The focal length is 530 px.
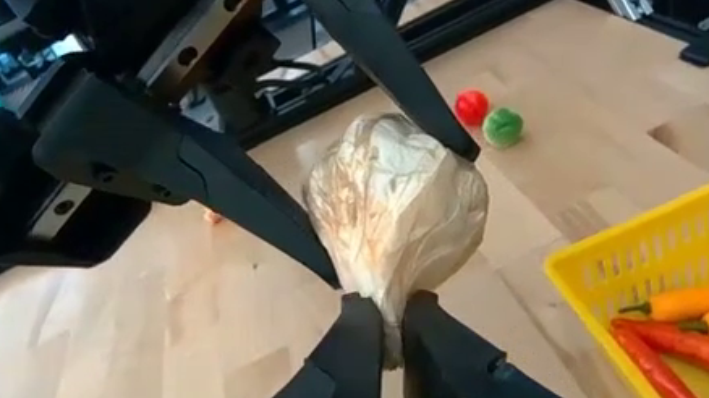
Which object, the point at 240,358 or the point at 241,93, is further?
the point at 241,93

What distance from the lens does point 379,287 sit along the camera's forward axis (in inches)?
4.11

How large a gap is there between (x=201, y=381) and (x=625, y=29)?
1.491 ft

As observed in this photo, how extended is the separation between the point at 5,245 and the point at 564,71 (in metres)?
0.438

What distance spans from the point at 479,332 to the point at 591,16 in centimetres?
36.5

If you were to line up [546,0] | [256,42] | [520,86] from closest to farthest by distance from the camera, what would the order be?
1. [256,42]
2. [520,86]
3. [546,0]

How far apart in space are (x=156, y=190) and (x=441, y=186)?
0.086 meters

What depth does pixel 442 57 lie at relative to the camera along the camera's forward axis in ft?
1.851

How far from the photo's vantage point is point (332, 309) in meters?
0.348

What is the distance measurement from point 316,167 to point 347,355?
5.9 cm

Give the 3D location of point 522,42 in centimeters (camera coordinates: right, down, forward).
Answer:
(16.3, -15.1, 52.4)

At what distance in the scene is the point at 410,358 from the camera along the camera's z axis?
0.091m

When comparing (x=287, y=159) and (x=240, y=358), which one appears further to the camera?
(x=287, y=159)

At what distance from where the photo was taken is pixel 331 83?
1.847 ft

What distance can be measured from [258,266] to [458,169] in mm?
318

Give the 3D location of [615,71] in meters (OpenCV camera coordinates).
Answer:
(0.211, -0.102, 0.432)

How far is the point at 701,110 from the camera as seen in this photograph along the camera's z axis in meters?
0.362

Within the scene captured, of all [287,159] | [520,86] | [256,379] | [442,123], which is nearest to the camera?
[442,123]

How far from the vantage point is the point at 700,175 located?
320 mm

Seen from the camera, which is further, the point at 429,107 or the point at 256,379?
the point at 256,379

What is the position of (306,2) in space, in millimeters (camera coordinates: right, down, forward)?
(-11, -45, 123)

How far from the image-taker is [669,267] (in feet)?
0.822

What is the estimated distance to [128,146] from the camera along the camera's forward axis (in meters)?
0.130
